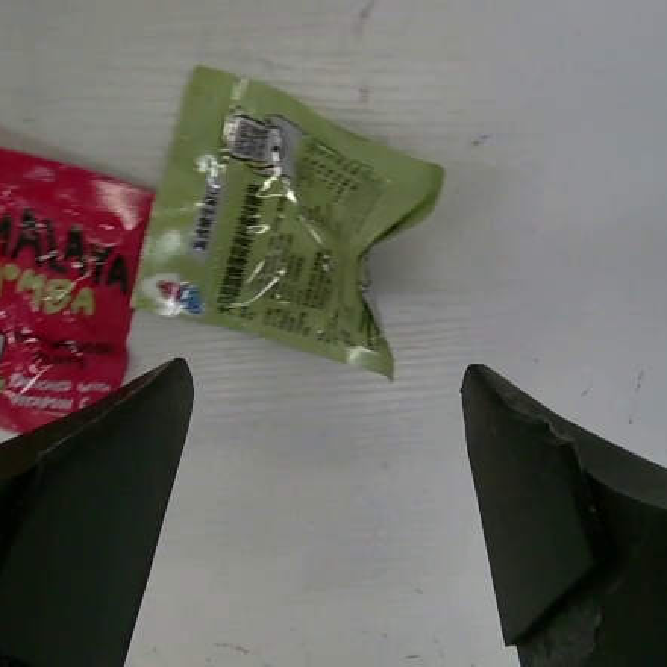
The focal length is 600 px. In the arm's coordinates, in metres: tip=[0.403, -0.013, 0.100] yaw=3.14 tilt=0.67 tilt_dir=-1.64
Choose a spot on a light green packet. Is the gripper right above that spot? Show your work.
Light green packet: pixel (275, 203)
Where the gripper would land: (323, 315)
Offset right in the picture ≈ -0.017 m
Offset up in the picture ≈ 0.040 m
Picture right, in the arm's axes = (cos(yaw), sin(yaw)) = (cos(3.14), sin(3.14)) = (-1.000, 0.002)
Picture up, in the arm's axes = (-sin(yaw), cos(yaw)) = (-0.002, -1.000)
Move = offset right × picture right + offset up × picture up = -0.017 × (-1.000, 0.002) + 0.040 × (-0.002, -1.000) = (0.017, -0.040) m
New position = tip + move = (0.403, -0.013) + (0.017, -0.040) = (0.420, -0.053) m
Length of the move = √(0.017² + (-0.040)²) = 0.043 m
Lined up (within 0.02 m)? 0.043 ≥ 0.02, so no
